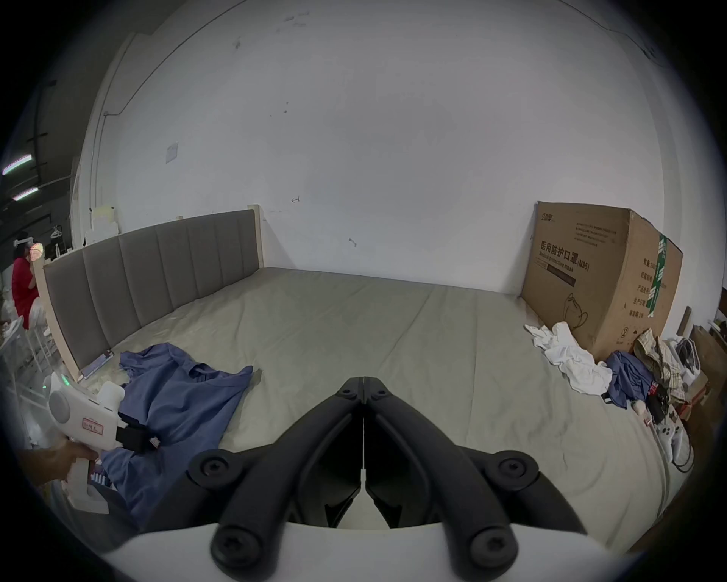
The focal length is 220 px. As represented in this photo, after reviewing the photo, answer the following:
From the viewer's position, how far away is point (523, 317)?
72.2cm

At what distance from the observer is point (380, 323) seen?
0.668 meters

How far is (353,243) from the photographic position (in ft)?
3.596

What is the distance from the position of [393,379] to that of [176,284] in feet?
2.910

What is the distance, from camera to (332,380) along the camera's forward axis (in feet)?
1.417

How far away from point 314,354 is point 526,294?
1024 millimetres

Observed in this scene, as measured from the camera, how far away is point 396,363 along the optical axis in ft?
1.625

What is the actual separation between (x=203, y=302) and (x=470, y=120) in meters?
1.449

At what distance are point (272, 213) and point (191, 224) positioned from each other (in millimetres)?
513

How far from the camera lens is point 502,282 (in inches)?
38.26

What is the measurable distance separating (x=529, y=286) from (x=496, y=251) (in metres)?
0.247

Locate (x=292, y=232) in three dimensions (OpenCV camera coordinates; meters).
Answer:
(-0.400, -0.338, 1.156)

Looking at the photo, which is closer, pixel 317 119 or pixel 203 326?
pixel 203 326

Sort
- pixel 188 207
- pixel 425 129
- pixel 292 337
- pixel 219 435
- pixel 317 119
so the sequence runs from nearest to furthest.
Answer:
1. pixel 219 435
2. pixel 292 337
3. pixel 425 129
4. pixel 317 119
5. pixel 188 207

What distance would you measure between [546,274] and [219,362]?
1211mm

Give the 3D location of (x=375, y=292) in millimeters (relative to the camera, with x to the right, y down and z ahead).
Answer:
(51, 3, 904)

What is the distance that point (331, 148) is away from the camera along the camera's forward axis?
0.934 metres

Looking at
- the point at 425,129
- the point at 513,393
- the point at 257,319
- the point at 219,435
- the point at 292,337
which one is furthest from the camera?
the point at 425,129

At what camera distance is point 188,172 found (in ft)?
3.786

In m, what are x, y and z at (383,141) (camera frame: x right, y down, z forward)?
(0.094, -0.720, 0.867)

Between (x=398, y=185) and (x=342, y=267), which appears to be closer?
(x=398, y=185)

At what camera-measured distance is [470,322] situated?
680mm

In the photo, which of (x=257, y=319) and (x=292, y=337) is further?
(x=257, y=319)
